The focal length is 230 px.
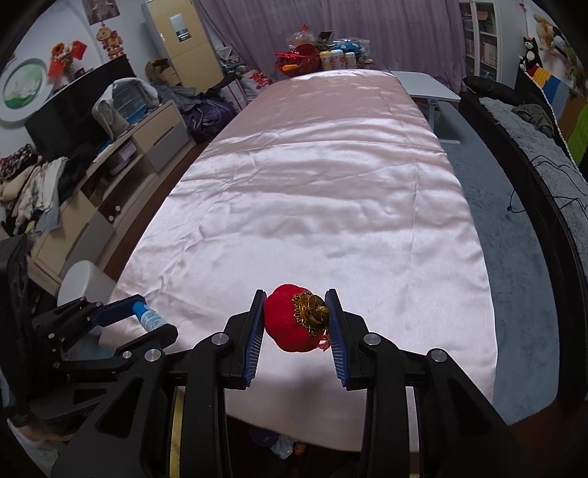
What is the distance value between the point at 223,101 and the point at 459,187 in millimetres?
2076

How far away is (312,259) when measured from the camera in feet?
0.799

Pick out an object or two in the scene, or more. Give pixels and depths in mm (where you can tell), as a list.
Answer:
- white bin (86, 285)
- gold cap (313, 311): 100 mm

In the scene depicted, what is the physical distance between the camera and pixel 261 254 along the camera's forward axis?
26.6 cm

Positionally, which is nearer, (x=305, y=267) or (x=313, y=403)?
(x=313, y=403)

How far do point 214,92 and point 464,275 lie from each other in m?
2.215

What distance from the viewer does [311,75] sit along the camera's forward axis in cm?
73.6

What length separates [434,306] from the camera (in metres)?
0.175

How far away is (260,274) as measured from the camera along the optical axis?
0.818ft

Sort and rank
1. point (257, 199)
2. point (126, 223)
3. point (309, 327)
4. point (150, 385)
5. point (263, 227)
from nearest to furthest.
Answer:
point (150, 385)
point (309, 327)
point (263, 227)
point (257, 199)
point (126, 223)

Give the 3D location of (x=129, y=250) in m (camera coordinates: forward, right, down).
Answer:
(1.059, -0.941, 0.048)

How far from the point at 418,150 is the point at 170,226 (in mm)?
437

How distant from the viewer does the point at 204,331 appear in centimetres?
22.0

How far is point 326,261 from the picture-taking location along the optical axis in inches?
9.38

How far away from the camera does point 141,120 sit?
1137mm

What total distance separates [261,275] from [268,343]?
0.255ft

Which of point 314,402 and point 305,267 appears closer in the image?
point 314,402

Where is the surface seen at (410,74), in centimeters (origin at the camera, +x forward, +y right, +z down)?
(101.9, 76.1, -109.3)
